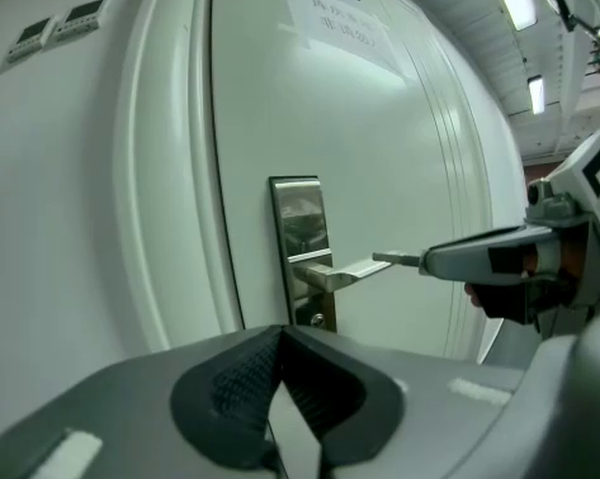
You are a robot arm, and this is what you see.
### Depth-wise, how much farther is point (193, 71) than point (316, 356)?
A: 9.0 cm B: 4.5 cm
A: 9.0 cm

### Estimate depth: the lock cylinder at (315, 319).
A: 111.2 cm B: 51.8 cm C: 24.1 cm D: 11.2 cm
C: 24.1 cm

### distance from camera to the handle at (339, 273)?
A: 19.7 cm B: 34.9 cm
A: 19.7 cm

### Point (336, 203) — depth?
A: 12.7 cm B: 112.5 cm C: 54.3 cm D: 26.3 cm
D: 26.3 cm

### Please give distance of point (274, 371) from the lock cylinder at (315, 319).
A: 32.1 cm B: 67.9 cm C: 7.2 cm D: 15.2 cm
D: 15.2 cm

